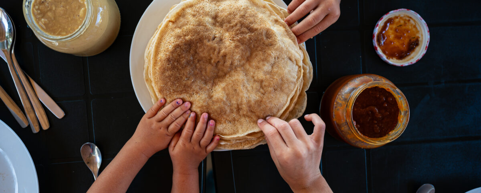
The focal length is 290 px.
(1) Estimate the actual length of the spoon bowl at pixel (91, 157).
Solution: 0.050 metres
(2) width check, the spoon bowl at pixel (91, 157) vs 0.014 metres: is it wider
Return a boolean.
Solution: True
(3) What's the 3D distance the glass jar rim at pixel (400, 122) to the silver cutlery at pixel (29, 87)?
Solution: 0.464 metres
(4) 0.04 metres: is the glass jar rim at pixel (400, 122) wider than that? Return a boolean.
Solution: True
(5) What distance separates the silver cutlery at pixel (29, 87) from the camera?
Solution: 0.375 metres
